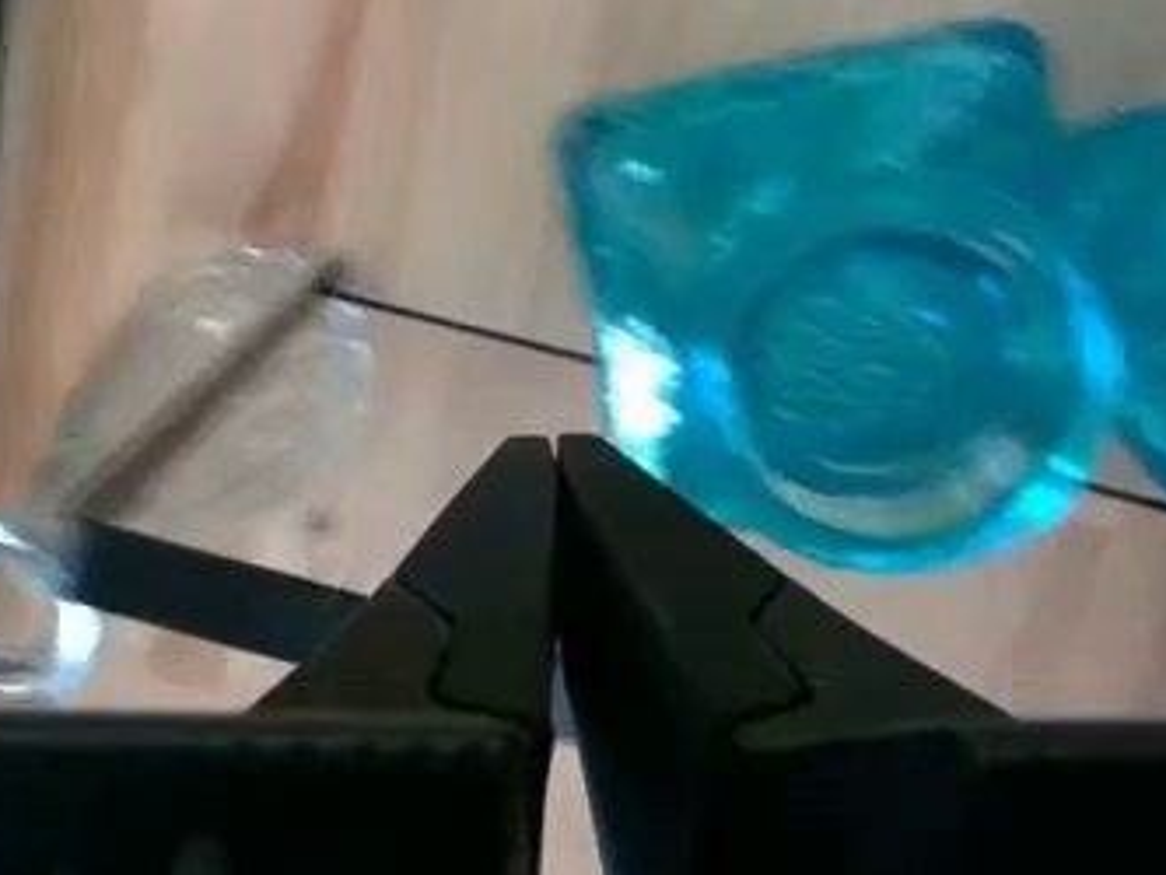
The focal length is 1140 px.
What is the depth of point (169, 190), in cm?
30.7
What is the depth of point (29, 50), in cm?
30.3
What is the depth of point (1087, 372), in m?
0.13
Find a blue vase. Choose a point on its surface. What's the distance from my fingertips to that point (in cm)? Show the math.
Where the fingertips would meet: pixel (563, 491), depth ≈ 11.0 cm
Blue vase: pixel (859, 358), depth ≈ 13.4 cm
Forward = object depth - fingertip depth = 13.4 - 11.0 = 2.4 cm
Right of the fingertips ≈ 3.7 cm
Down from the fingertips ≈ -1.1 cm
Distance = √(forward² + right² + down²) = √(2.4² + 3.7² + (-1.1)²) = 4.5 cm
